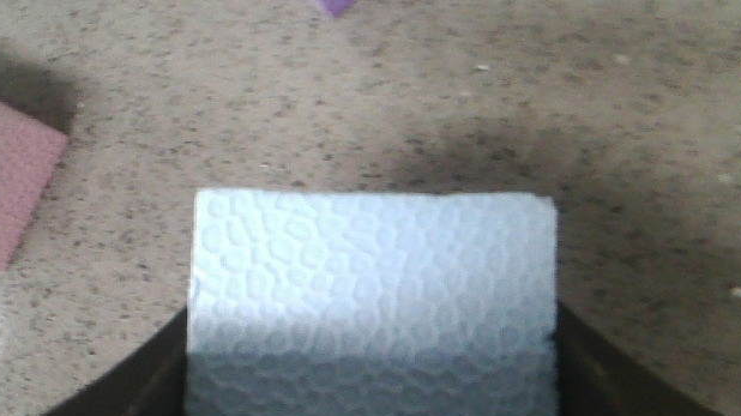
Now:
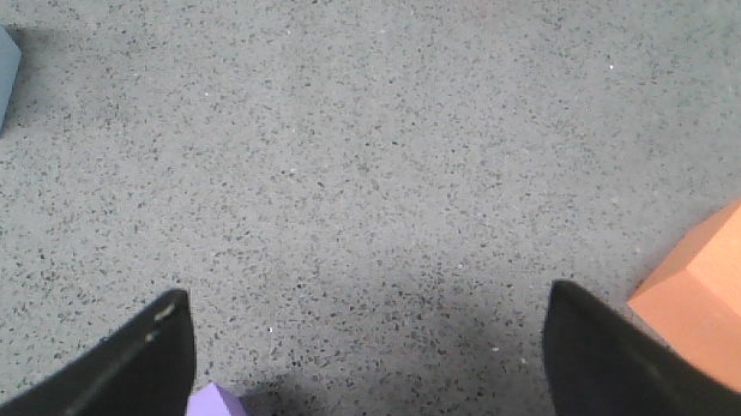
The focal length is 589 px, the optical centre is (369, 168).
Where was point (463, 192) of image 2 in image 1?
out of view
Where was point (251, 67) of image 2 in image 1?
out of view
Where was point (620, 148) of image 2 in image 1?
out of view
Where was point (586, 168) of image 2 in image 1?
out of view
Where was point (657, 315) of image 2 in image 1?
out of view
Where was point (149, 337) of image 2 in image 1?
on the gripper
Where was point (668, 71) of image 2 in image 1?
out of view
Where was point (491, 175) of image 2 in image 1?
out of view
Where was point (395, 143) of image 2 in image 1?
out of view
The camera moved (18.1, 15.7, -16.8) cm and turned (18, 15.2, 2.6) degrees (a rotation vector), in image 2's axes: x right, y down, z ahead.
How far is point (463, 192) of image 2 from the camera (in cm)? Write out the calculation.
In image 1: out of view, so can't triangulate
Depth ≈ 32.8 cm
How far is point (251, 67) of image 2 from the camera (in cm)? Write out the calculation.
In image 1: out of view, so can't triangulate
Depth ≈ 35.8 cm
